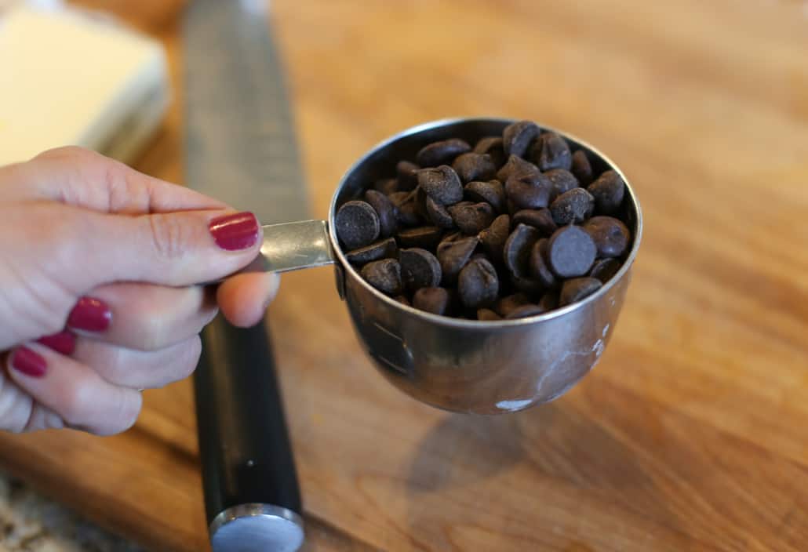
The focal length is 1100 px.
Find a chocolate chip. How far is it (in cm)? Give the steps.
Pixel: (441, 152)
Endpoints: (415, 160), (467, 143)
Apparent size = √((467 − 415)² + (160 − 143)²) = 55 px
Actual size ≈ 1.5 cm
Depth = focal length × actual size / apparent size = 1100 × 1.5 / 55 = 30.0 cm
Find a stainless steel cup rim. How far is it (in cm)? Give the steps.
Pixel: (464, 321)
Endpoints: (328, 216), (638, 248)
Apparent size = √((638 − 328)² + (248 − 216)²) = 312 px
Actual size ≈ 7.4 cm
Depth = focal length × actual size / apparent size = 1100 × 7.4 / 312 = 26.1 cm
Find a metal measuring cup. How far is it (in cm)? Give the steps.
Pixel: (449, 341)
Endpoints: (271, 225), (591, 367)
Apparent size = √((591 − 271)² + (367 − 225)²) = 350 px
Actual size ≈ 8.7 cm
Depth = focal length × actual size / apparent size = 1100 × 8.7 / 350 = 27.3 cm
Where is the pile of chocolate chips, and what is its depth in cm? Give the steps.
Pixel: (489, 227)
Endpoints: (340, 239), (618, 217)
Apparent size = √((618 − 340)² + (239 − 217)²) = 279 px
Actual size ≈ 7.1 cm
Depth = focal length × actual size / apparent size = 1100 × 7.1 / 279 = 28.0 cm
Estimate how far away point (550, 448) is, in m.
0.317
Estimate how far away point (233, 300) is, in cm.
27.2
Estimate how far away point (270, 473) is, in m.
0.290
